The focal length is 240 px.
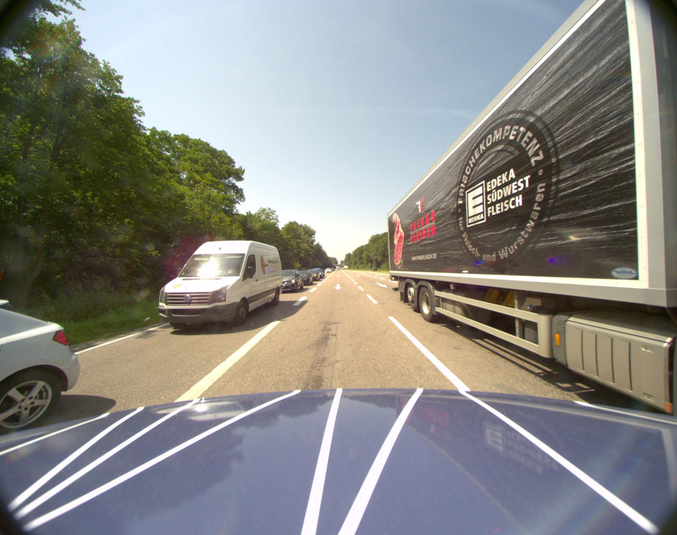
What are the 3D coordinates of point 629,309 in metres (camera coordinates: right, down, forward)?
(2.26, 0.31, 1.86)

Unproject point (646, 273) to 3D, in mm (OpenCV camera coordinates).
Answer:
(2367, 26, 1836)

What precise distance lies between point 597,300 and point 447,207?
9.98 ft

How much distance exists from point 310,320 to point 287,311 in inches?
84.4

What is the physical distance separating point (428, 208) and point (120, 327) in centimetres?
932

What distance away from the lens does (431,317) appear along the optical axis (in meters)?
5.89

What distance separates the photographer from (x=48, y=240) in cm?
1230

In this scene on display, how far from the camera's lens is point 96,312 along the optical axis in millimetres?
7876

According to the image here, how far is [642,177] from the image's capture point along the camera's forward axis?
1737 millimetres

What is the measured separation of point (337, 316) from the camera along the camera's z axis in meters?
8.15

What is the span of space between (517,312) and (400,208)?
17.2 feet

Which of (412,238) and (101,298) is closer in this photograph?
(412,238)

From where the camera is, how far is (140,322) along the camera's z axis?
7596mm

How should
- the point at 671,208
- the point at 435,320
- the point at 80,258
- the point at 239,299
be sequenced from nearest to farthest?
1. the point at 671,208
2. the point at 435,320
3. the point at 239,299
4. the point at 80,258

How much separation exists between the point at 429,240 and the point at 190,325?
239 inches

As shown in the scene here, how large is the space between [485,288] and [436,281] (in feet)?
6.06

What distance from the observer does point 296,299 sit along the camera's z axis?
43.1ft

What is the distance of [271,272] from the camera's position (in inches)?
378

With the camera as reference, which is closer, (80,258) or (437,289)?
(437,289)

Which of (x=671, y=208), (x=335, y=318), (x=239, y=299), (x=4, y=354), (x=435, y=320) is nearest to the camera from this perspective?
(x=671, y=208)

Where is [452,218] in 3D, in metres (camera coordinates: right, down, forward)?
(2.11, -0.97, 4.44)

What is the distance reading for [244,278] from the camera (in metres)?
6.89

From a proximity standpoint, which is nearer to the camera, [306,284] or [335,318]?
[335,318]
